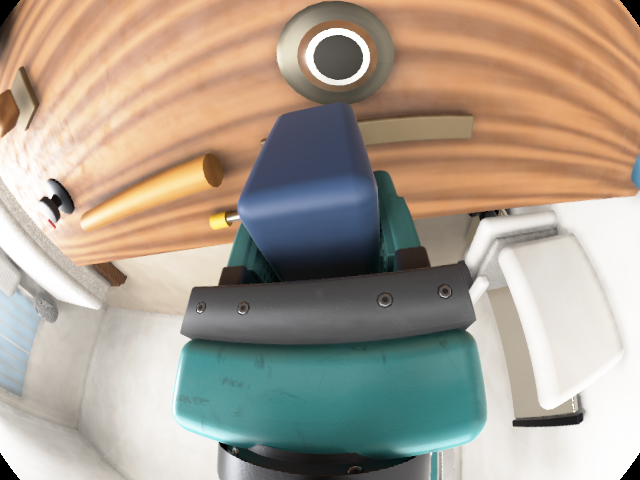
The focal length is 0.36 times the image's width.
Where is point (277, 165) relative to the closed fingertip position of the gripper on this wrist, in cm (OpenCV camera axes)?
(-1.9, -0.8, -4.8)

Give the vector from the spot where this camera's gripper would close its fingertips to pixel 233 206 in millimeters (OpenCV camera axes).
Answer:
(-119, -25, 164)

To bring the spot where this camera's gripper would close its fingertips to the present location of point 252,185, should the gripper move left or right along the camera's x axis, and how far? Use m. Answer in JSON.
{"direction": "left", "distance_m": 0.027}

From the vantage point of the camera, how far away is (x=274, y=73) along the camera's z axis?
0.168 m

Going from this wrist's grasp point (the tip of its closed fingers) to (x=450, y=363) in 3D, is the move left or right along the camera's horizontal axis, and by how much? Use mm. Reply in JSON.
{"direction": "right", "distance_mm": 29}

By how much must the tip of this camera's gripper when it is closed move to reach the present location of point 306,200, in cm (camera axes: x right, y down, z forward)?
(-0.8, 0.8, -6.0)

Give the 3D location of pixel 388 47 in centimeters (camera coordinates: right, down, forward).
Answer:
(5.6, -15.8, 13.8)

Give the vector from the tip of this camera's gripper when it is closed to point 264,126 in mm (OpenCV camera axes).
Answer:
(-59, -94, 80)

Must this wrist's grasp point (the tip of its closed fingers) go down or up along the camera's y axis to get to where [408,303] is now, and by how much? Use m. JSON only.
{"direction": "down", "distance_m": 0.037}

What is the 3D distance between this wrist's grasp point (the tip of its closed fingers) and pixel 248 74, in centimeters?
15.3

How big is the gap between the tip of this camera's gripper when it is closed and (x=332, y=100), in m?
0.115

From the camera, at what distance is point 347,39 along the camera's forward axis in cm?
11.0

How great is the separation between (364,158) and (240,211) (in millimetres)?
47

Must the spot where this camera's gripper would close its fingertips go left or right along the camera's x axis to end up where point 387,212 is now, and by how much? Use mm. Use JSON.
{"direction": "right", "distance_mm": 24}

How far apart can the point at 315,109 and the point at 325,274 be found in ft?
0.302

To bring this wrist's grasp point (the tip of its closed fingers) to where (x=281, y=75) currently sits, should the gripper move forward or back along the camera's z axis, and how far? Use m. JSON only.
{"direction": "forward", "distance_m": 0.040}

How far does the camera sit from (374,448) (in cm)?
3.7

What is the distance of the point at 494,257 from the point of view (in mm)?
689

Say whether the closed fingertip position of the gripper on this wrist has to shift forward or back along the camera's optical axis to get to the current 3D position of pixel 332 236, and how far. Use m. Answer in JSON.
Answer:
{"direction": "back", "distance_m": 0.050}

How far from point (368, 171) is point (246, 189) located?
4.2 cm
